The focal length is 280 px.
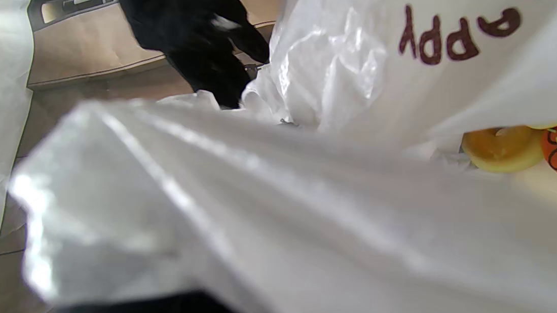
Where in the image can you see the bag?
[445,40]

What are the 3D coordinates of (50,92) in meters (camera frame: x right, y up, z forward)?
(-0.639, 0.177, 0.792)

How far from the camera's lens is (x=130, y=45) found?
0.85 metres

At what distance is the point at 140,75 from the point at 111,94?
0.10 meters

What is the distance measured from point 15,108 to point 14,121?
5.2 centimetres

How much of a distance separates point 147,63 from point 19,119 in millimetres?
356

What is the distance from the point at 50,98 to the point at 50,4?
0.37 metres

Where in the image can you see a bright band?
(296, 187)

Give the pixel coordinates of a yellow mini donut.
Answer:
[500,146]

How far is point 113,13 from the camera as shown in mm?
871

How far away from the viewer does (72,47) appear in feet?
2.86

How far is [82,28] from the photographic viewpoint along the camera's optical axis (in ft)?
2.88

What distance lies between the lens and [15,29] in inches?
35.84

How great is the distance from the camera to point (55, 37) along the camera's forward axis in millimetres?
884

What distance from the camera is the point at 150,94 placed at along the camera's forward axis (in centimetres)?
78.7

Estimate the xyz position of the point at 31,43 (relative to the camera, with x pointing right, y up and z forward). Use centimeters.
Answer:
(-77.6, 35.3, 88.9)

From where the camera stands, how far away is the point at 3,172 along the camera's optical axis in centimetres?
63.8
